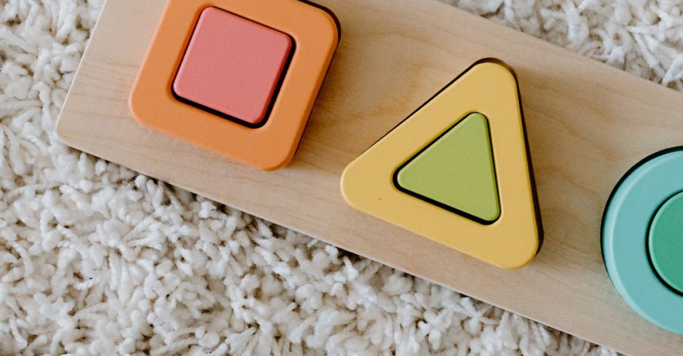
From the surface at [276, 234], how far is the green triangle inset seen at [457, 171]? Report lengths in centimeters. 9.4
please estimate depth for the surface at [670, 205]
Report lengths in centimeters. 43.4
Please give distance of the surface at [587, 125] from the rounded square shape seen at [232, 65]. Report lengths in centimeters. 15.7
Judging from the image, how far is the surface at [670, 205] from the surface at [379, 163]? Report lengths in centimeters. 12.5
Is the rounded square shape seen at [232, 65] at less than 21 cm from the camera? No.
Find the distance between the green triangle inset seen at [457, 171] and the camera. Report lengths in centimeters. 43.5
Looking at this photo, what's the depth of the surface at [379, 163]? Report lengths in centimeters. 43.7
